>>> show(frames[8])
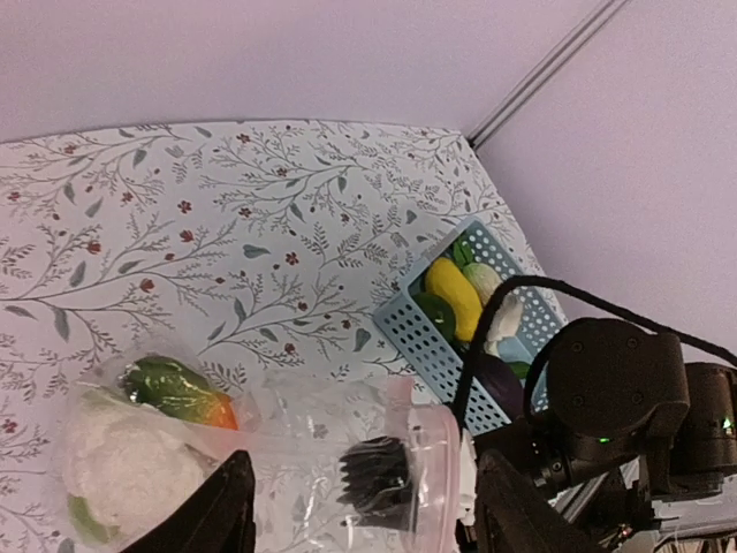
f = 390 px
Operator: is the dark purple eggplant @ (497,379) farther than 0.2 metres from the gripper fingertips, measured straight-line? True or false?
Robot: True
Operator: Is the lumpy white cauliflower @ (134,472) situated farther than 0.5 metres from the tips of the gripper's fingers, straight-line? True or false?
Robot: False
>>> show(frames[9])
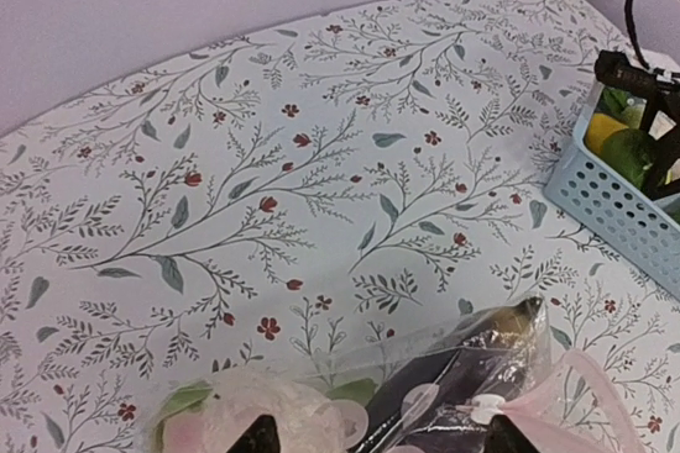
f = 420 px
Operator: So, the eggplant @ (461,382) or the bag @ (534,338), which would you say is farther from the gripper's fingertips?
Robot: The bag
